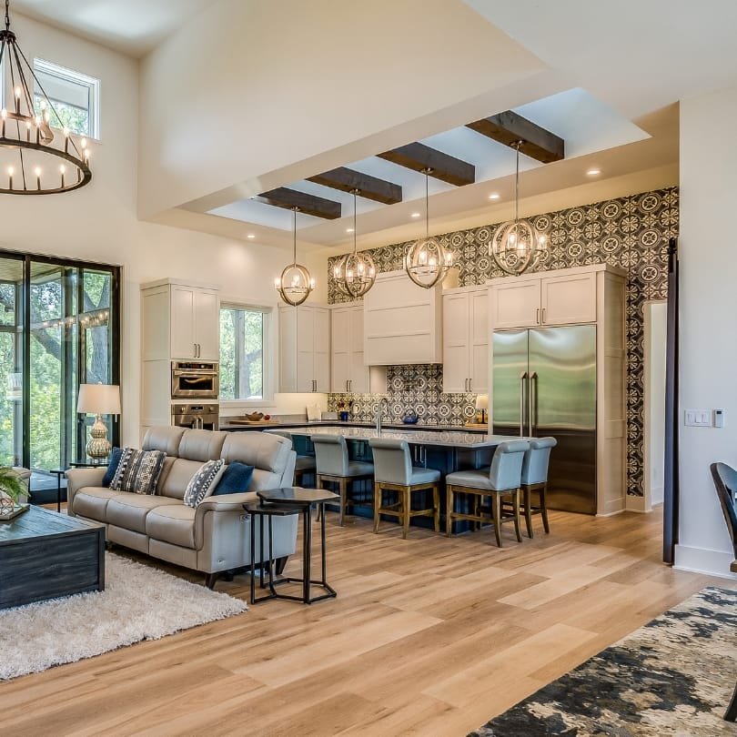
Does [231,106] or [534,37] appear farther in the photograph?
[231,106]

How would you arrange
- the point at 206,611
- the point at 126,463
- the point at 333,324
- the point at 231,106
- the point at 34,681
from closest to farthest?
the point at 34,681, the point at 206,611, the point at 126,463, the point at 231,106, the point at 333,324

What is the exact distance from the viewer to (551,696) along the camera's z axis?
2.80m

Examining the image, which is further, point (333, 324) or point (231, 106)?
point (333, 324)

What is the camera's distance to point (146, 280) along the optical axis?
804 centimetres

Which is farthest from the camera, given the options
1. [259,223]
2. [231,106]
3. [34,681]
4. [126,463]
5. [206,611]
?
[259,223]

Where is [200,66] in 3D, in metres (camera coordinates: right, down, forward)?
(-1.80, -3.23, 7.12)

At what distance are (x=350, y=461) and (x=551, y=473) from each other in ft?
7.24

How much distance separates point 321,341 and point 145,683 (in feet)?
23.4

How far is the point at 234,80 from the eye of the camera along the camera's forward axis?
21.9 feet

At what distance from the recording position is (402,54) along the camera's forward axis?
5.08m

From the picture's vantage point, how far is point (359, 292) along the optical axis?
6582 millimetres

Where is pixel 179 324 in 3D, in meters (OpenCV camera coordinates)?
(-2.20, -0.51, 7.75)

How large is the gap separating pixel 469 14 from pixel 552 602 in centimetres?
395

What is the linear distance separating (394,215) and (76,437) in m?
4.39

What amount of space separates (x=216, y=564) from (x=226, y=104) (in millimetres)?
4764

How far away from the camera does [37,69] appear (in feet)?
23.9

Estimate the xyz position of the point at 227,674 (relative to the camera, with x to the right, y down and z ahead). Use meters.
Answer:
(-0.63, 1.37, 2.98)

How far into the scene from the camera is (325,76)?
568 centimetres

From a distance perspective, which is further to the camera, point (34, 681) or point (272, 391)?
point (272, 391)

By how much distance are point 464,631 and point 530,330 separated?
4358 mm

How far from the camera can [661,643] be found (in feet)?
11.1

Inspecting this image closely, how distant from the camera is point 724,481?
3.11m
